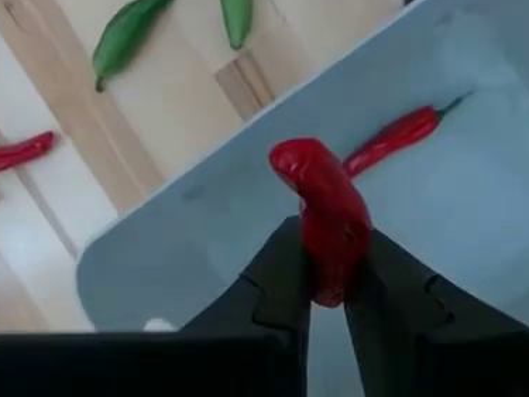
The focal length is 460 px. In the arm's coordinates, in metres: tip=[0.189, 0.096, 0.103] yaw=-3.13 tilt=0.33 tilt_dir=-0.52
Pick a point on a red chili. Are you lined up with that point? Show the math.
Red chili: at (320, 205)
Spot straight below the gripper: (368, 161)
Error right in the image ≈ 0.003 m
Error up in the image ≈ 0.015 m, ignoring height (the point only appears below the landing spot because of the viewpoint)
Image right, in the arm's axes = (cos(yaw), sin(yaw)) = (cos(-3.13), sin(-3.13)) = (-1.000, -0.012)
Image up, in the arm's axes = (-sin(yaw), cos(yaw)) = (0.012, -1.000)
Move = error right × image right + error up × image up = 0.003 × (-1.000, -0.012) + 0.015 × (0.012, -1.000) = (-0.003, -0.015) m
New position = tip + move = (0.189, 0.096) + (-0.003, -0.015) = (0.186, 0.081) m
Distance to move = √((-0.003)² + (-0.015)²) = 0.015 m
Lined up (within 0.02 m)? 0.015 < 0.02, so yes
